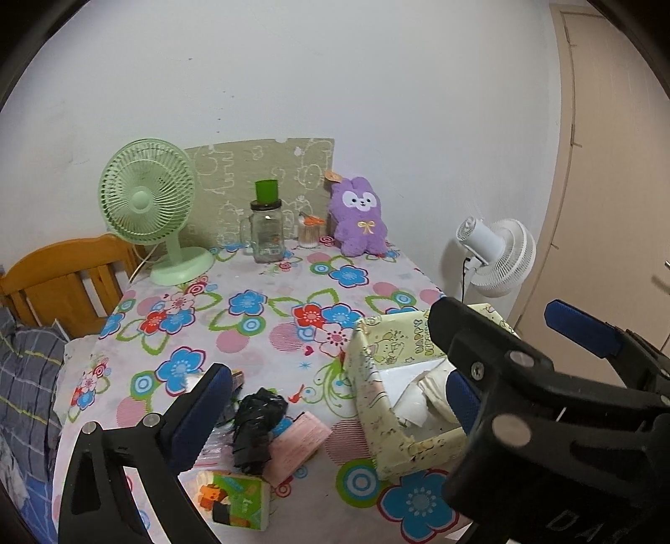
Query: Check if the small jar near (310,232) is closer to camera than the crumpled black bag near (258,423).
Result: no
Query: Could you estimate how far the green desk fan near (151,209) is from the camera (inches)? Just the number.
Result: 14.2
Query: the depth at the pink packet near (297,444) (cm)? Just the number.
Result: 23.6
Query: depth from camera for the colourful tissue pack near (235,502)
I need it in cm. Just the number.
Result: 16.3
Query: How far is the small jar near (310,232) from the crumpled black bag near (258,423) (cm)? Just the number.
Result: 50.1
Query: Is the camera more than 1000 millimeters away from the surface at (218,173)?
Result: no
